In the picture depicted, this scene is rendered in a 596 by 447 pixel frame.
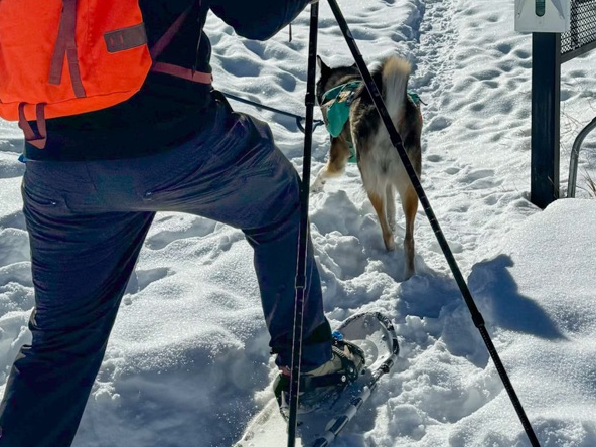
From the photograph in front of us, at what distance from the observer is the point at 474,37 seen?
8.59 meters

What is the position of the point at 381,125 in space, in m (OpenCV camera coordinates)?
(0.41, -0.48, 4.28)

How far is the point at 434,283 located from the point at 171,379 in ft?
4.52

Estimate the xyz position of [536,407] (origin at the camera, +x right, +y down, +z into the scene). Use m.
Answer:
(0.76, 0.58, 2.77)

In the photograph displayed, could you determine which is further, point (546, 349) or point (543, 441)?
point (546, 349)

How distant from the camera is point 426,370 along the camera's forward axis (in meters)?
3.27

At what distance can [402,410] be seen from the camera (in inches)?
120

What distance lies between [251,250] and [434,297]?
97 cm

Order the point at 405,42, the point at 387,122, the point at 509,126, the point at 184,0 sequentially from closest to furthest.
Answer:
1. the point at 184,0
2. the point at 387,122
3. the point at 509,126
4. the point at 405,42

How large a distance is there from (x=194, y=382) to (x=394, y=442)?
2.72ft

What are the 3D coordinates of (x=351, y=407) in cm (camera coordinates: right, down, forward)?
(19, 62, 307)

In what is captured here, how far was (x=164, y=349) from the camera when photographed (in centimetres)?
346

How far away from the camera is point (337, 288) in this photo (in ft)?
13.6

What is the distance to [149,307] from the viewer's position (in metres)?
3.85

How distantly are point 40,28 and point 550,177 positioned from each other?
331cm

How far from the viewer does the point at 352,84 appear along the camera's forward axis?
4.71m

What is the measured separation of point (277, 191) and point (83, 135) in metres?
0.65

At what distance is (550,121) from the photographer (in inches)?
186

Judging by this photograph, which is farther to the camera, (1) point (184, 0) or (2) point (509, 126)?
(2) point (509, 126)

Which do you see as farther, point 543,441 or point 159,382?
point 159,382

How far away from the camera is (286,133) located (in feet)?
20.8

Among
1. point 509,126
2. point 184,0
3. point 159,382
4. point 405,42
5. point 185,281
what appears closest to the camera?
point 184,0

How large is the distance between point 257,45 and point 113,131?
21.3ft
